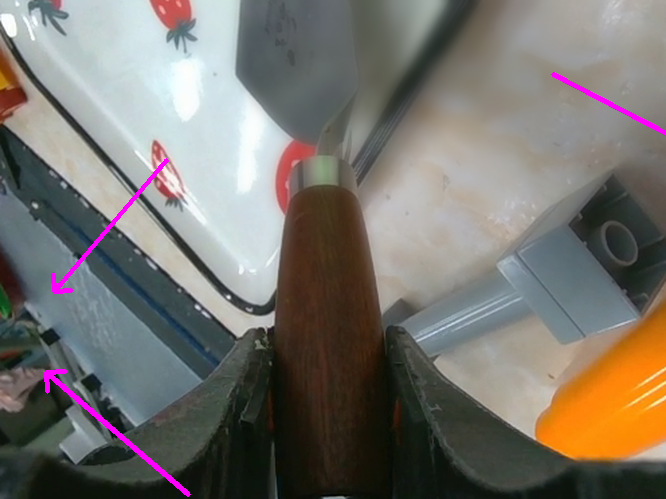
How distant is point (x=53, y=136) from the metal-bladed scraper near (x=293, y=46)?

35.2 centimeters

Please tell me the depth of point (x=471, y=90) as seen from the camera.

18.0 centimeters

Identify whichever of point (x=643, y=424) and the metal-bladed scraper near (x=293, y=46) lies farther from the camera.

the metal-bladed scraper near (x=293, y=46)

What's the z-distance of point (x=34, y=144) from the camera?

52.7 centimeters

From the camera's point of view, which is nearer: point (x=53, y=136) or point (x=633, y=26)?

point (x=633, y=26)

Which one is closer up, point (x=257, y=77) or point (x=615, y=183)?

point (x=615, y=183)

